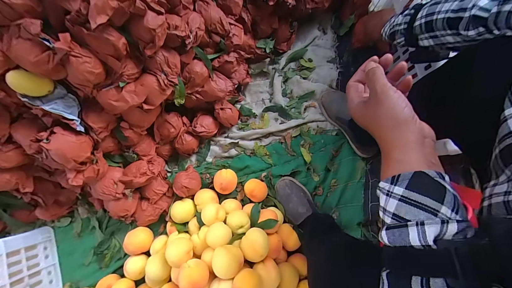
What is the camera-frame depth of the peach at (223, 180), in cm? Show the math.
Edges: (225, 168), (225, 194)
Actual size across the view ~ 8.2 cm
Size in the image = 194 - 168 = 26 px
Focal length ~ 220 px
Depth = focal length * actual size / size in the image = 220 * 8.2 / 26 = 69.4 cm
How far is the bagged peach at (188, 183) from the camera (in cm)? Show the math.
Edges: (173, 191), (199, 174)
Actual size across the view ~ 9.7 cm
Size in the image = sqrt((199 - 173)**2 + (191 - 174)**2) = 31 px
Depth = focal length * actual size / size in the image = 220 * 9.7 / 31 = 68.8 cm
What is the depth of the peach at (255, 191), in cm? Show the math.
Edges: (243, 190), (268, 190)
Actual size across the view ~ 7.7 cm
Size in the image = 268 - 243 = 25 px
Depth = focal length * actual size / size in the image = 220 * 7.7 / 25 = 67.8 cm
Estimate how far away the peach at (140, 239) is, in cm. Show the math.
Edges: (123, 241), (152, 241)
Actual size across the view ~ 9.1 cm
Size in the image = 152 - 123 = 29 px
Depth = focal length * actual size / size in the image = 220 * 9.1 / 29 = 69.0 cm
